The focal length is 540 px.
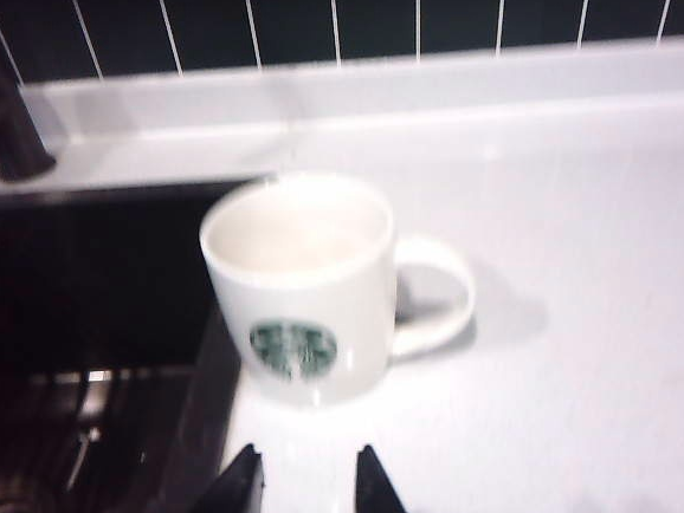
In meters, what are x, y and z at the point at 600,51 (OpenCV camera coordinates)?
(0.245, -0.195, 0.504)

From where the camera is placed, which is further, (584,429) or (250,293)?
(584,429)

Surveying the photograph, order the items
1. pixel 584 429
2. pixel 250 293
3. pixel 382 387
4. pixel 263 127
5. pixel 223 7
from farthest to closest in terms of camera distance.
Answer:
pixel 263 127 → pixel 223 7 → pixel 382 387 → pixel 584 429 → pixel 250 293

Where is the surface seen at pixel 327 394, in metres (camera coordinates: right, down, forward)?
(-0.007, 0.065, 0.256)

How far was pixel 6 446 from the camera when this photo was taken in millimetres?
490

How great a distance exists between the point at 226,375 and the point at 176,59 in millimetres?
366

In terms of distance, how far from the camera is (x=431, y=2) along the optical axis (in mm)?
493

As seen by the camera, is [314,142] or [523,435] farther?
[314,142]

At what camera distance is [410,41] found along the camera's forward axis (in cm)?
51.5

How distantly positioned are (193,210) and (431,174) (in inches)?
7.86

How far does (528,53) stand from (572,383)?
1.196 feet

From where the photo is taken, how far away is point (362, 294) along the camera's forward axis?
22.4 cm

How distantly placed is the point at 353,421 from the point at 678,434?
0.481 feet

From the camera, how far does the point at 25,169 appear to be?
0.501 m

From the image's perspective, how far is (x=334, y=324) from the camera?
225 millimetres

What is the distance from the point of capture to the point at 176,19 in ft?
1.661

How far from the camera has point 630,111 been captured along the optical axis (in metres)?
0.511

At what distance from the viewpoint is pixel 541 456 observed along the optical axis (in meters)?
0.234

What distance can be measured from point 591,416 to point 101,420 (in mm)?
427

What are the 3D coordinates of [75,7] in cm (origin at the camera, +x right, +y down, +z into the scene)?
(-24.4, -22.8, 50.3)

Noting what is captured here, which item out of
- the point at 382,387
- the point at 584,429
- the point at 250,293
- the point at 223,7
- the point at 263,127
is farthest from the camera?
the point at 263,127

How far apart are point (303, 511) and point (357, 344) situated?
2.83 inches

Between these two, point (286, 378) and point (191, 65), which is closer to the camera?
point (286, 378)
